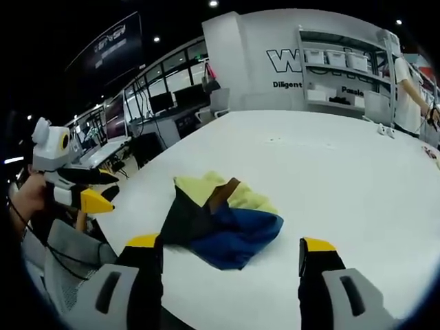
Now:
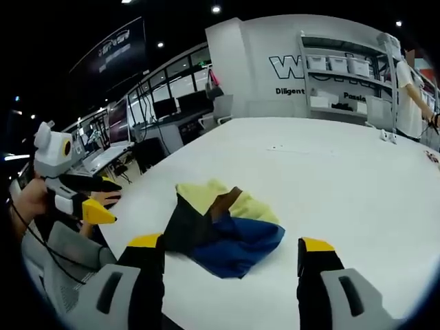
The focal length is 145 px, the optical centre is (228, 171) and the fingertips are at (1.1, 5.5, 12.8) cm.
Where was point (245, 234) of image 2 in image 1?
[244, 225]
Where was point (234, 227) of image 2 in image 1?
[233, 218]
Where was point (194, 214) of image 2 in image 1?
[192, 206]
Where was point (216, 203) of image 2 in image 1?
[214, 195]
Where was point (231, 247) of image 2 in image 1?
[230, 238]
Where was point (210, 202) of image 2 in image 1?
[208, 194]
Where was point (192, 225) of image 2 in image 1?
[190, 217]
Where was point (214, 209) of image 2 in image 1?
[213, 200]
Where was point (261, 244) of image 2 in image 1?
[260, 234]
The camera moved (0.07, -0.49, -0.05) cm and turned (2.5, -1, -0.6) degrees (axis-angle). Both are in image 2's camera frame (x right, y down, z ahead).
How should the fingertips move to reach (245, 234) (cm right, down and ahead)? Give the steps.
Same point in image 1: (244, 225)
Lens distortion: small
Corrected for the turn = (244, 225) rotated by (-2.5, 1, 0.6) degrees = (246, 233)
Disparity in x = 246 - 245 = 1 px, too small to triangulate
Depth by eye ~ 19.3 cm
Right of the camera ~ 2.4 cm
Down from the camera ~ 9.0 cm
Offset = (right, down, depth) - fingertips = (2.4, 9.0, 19.3) - (1.1, 5.5, 12.8) = (1.3, 3.5, 6.5) cm
If I closed now, would that point be between the fingertips? no
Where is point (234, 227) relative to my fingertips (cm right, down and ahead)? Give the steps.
Same point in image 1: (233, 218)
Lens distortion: small
Corrected for the turn = (233, 218) rotated by (-2.5, 1, 0.6) degrees = (235, 225)
Disparity in y = 225 - 227 = -2 px, too small to triangulate
Depth by eye ~ 20.8 cm
Right of the camera ~ 0.9 cm
Down from the camera ~ 8.5 cm
Offset = (right, down, depth) - fingertips = (0.9, 8.5, 20.8) - (1.1, 5.5, 12.8) = (-0.2, 3.0, 8.0) cm
If I closed now, would that point be between the fingertips? no
